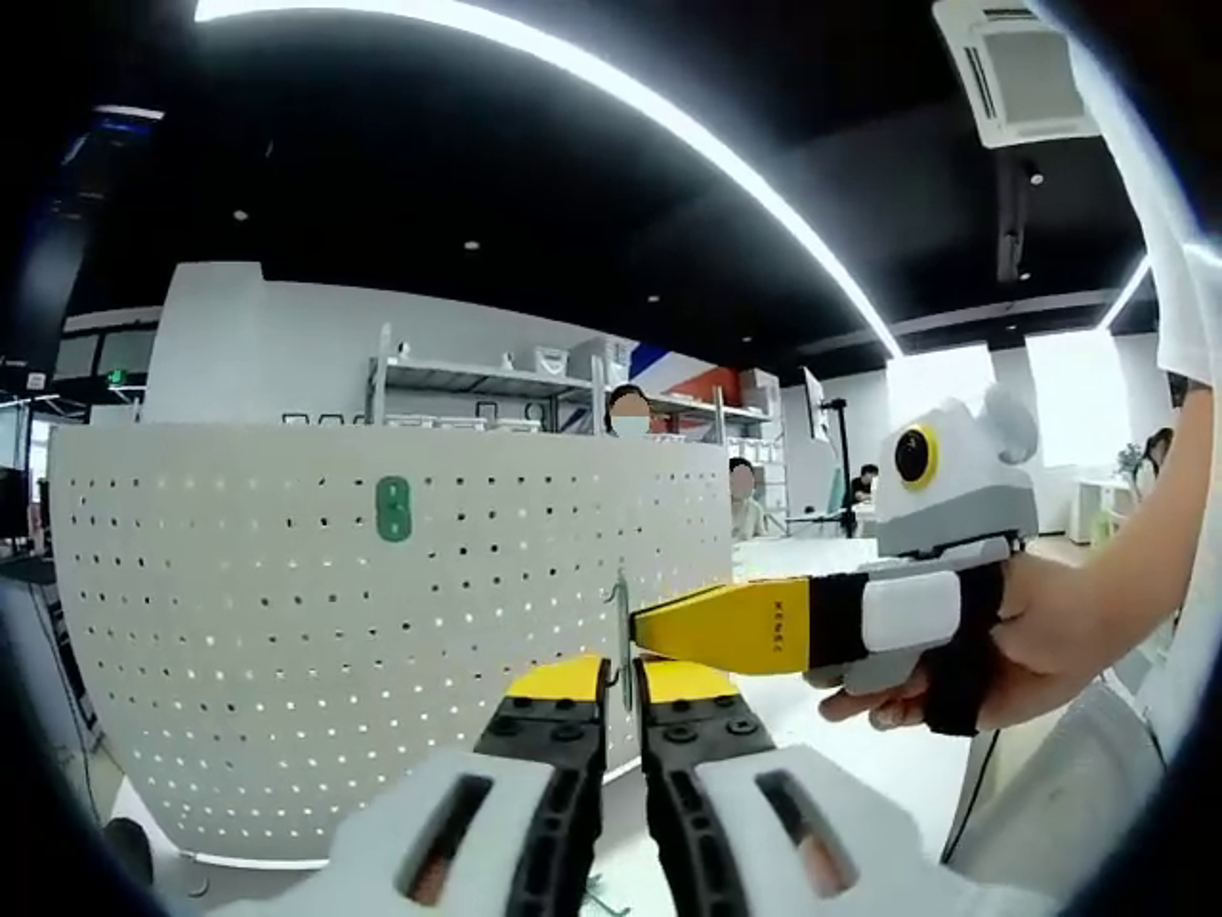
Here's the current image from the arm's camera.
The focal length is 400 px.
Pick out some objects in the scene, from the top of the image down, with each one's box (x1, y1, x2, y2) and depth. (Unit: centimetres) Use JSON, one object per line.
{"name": "white storage box", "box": [569, 336, 634, 390], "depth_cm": 304.9}
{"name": "white storage box", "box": [516, 346, 569, 378], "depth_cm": 269.4}
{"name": "metal shelf", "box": [386, 359, 592, 399], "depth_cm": 230.0}
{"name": "white storage box", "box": [741, 386, 783, 418], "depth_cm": 486.4}
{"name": "metal shelf", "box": [647, 394, 775, 422], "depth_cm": 338.1}

